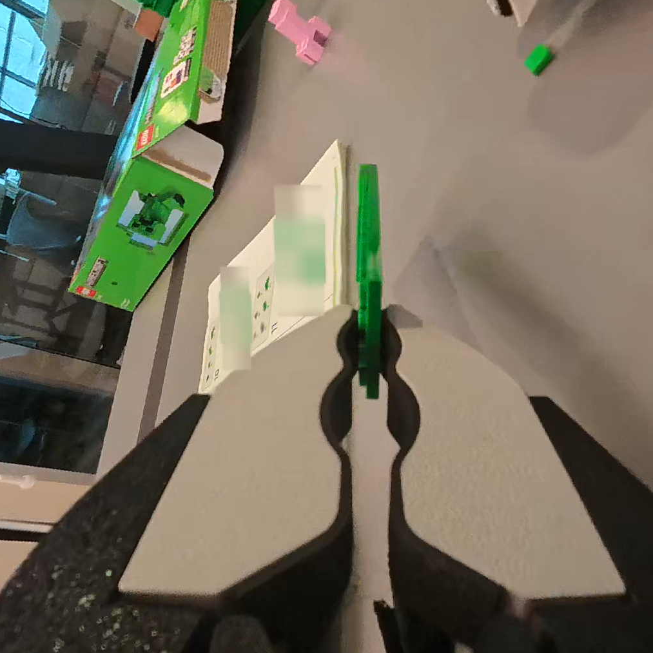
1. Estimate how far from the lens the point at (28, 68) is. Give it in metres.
4.630 metres
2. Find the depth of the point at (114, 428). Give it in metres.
0.586 metres
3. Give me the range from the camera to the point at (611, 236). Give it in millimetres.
136 millimetres
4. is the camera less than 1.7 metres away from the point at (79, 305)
No
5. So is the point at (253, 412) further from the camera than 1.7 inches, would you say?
Yes
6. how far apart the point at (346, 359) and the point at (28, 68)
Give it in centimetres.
555.4 centimetres
